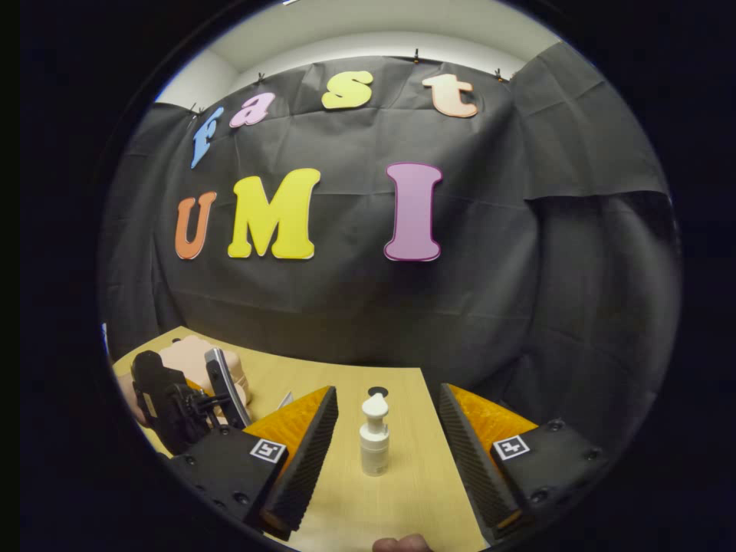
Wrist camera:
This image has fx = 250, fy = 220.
Query: Is the pump bottle at (374, 441) further away from the camera than pixel (258, 243)? True or false?
Result: False
Query: What's the camera's distance to pixel (392, 215)? Report lengths in metres.
Result: 0.741 metres
Query: Give me the depth of pixel (300, 192). Report lengths in metres.
Result: 0.775 metres
Query: Taking depth into account, what's the distance between pixel (392, 215) and pixel (512, 390)? Report lengths in metres.
Result: 0.856 metres
Query: what is distance of pixel (573, 304) to the camera
Report lengths in metres.
Result: 0.579 metres
Query: Distance of pixel (512, 390) from the lens? Report lengths in metres.
Result: 0.764 metres
